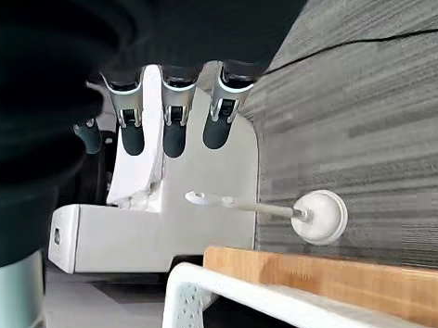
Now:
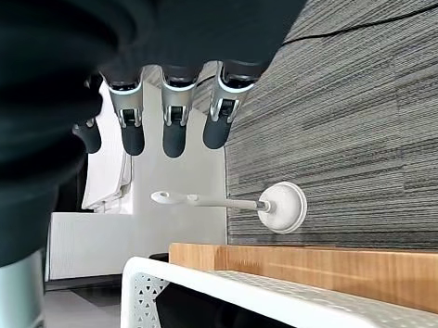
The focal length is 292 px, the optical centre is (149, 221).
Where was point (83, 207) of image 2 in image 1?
[109, 201]
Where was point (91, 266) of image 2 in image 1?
[116, 263]
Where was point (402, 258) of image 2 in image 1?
out of view
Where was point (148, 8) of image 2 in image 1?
on the gripper
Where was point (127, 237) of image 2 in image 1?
[154, 236]
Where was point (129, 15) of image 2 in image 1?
on the gripper
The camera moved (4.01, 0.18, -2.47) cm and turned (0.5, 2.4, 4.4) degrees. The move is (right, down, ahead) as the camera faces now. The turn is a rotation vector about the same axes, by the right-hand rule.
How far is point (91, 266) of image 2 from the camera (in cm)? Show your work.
In image 1: (116, 263)
Lens distortion: small
With the camera's turn undone = (116, 263) rotated by (-0.5, -2.4, -4.4) degrees = (107, 269)
Parallax in x = 107 - 91 = 16 px
Pixels from centre = 107 - 149 = -42 px
Depth = (focal length * move right - pixels from centre * move ahead) / parallax = (292 * 4.01 - (-42) * (-2.47)) / 16 = (1170.92 - 103.74) / 16 = 1067.18 / 16 = 66.7 cm
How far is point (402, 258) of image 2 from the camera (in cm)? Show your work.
In image 1: out of view, so can't triangulate
Estimated depth: about 22.0 cm
